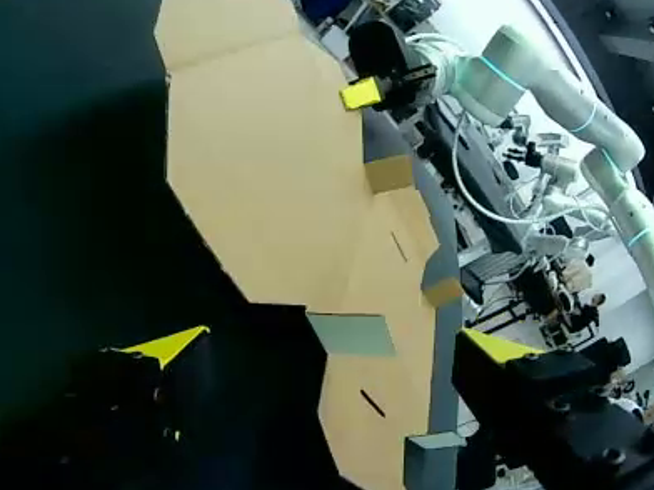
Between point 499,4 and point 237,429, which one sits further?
point 499,4

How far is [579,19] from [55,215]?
5069 millimetres

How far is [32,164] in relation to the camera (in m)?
0.152

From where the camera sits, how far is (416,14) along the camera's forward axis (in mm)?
3436

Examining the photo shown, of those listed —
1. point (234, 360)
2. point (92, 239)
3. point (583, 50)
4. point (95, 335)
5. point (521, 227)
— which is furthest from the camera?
point (583, 50)

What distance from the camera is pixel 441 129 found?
138.3 cm

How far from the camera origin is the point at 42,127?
163 mm

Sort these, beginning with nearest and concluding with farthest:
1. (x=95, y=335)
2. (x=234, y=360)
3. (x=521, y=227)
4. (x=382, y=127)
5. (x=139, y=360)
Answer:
(x=139, y=360), (x=95, y=335), (x=234, y=360), (x=382, y=127), (x=521, y=227)

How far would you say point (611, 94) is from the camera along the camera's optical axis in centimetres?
323.6

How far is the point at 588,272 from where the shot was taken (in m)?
4.261

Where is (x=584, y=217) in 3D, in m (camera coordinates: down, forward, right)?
(-0.090, 1.245, 1.129)

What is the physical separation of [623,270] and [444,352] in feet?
20.824

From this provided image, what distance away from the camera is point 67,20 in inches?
7.89

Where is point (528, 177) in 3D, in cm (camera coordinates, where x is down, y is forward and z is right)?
(-79.0, 381.9, 250.2)

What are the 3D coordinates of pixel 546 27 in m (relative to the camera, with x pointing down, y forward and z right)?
(-2.791, 3.313, 2.912)

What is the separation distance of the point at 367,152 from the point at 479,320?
6.714 feet

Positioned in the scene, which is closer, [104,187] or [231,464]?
[231,464]

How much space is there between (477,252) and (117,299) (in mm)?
1652

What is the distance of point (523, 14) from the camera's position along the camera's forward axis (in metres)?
3.323

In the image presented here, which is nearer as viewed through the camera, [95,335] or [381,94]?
[95,335]

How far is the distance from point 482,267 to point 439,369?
1.801 meters

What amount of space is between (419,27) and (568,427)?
15.767ft

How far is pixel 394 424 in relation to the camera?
27.1 cm
